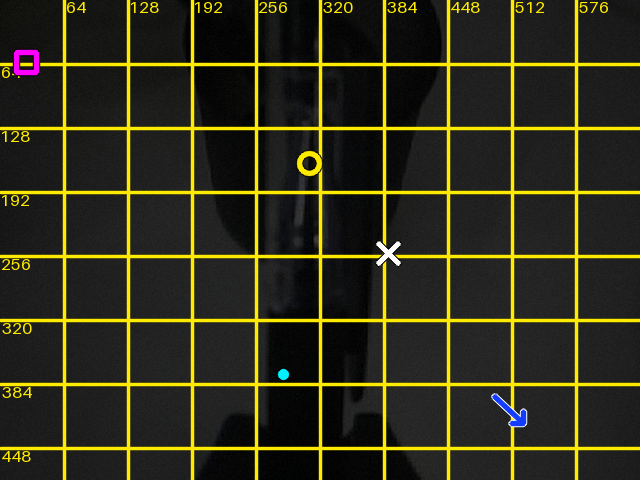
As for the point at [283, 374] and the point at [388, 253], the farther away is the point at [388, 253].
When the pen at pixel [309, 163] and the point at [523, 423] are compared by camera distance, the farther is the point at [523, 423].
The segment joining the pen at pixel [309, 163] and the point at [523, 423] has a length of 259 mm.
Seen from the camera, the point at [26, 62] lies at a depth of 400 mm.
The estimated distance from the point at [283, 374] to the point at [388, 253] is 259 mm.
